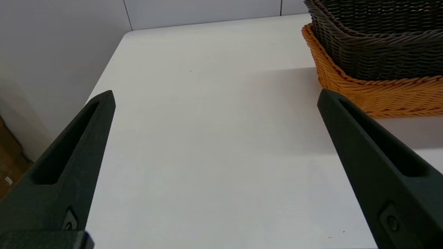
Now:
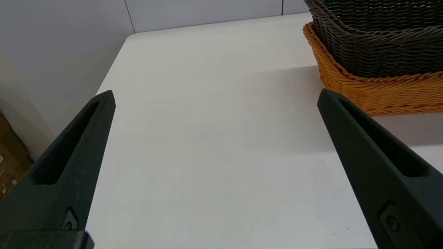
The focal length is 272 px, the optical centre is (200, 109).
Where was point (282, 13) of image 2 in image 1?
[281, 14]
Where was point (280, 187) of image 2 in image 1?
[277, 189]
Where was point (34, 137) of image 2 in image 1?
[29, 134]
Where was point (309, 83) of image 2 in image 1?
[307, 84]
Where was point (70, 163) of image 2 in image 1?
on the gripper
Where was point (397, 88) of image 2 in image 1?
[395, 91]
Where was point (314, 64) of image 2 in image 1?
[312, 65]
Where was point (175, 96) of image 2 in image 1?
[173, 96]
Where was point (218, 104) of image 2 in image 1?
[216, 104]
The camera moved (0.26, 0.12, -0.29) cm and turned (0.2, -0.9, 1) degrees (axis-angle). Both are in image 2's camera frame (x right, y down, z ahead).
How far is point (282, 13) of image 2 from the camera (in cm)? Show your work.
Match in image 1: (281, 14)
Lens distortion: small
Corrected for the turn = (281, 14) rotated by (-0.2, 0.9, -1) degrees = (284, 13)
Shift in x = 284 - 282 = 2 px, too small to triangulate
Depth by eye: about 69.5 cm
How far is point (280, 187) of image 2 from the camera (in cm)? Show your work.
Match in image 1: (277, 189)
Lens distortion: small
Corrected for the turn = (277, 189) rotated by (-0.2, 0.9, -1) degrees = (283, 189)
Shift in x = 283 - 280 = 3 px, too small to triangulate
Depth by eye: about 32.6 cm
